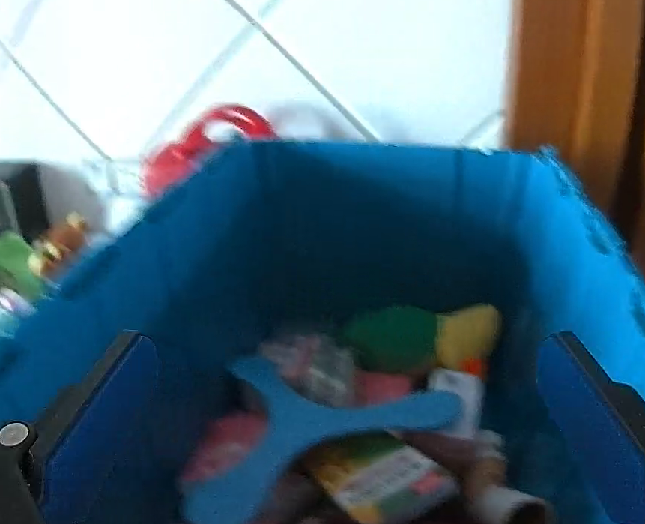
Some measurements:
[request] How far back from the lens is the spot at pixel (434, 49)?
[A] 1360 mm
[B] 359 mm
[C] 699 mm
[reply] C
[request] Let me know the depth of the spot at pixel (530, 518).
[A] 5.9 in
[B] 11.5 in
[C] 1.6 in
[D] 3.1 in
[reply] B
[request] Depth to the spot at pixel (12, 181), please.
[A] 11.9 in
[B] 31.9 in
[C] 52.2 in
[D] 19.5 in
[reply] B
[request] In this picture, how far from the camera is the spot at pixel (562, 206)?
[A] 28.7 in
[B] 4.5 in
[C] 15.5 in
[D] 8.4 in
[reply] C
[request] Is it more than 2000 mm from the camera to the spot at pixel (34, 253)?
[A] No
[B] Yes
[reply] A
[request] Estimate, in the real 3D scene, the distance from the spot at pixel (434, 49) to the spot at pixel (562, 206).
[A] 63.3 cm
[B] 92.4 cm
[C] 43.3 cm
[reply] C
